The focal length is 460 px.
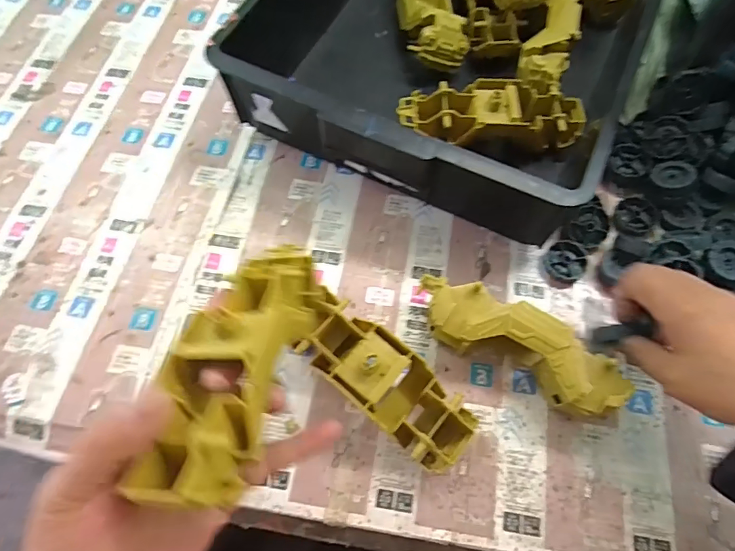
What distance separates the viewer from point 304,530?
0.35 meters

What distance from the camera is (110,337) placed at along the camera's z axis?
0.41 metres

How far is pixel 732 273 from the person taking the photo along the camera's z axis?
385 mm

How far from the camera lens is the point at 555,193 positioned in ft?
1.09

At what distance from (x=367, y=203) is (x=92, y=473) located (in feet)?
1.03

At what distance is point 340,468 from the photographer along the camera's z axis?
0.35 meters

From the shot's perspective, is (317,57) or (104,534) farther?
(317,57)

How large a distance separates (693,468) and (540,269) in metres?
0.20

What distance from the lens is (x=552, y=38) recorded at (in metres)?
0.46

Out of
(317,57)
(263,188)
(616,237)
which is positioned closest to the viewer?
(616,237)

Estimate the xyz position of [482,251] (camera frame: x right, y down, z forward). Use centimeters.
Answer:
(11.0, -2.3, 42.7)

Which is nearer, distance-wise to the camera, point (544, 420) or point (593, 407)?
point (593, 407)

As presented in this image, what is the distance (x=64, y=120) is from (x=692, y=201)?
0.66 metres

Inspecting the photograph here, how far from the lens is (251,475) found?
0.845 ft

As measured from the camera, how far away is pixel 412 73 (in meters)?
0.54

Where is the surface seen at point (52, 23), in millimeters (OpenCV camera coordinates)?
(-388, -312, 584)

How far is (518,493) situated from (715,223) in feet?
1.04

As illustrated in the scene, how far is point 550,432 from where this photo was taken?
1.175ft

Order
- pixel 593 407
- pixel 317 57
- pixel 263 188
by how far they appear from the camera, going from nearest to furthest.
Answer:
pixel 593 407, pixel 263 188, pixel 317 57

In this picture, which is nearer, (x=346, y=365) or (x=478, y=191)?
(x=346, y=365)

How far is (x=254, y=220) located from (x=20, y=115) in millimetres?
312

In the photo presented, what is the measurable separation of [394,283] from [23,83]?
0.49 meters

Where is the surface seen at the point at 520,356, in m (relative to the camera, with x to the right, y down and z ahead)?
(0.131, 0.069, 0.381)
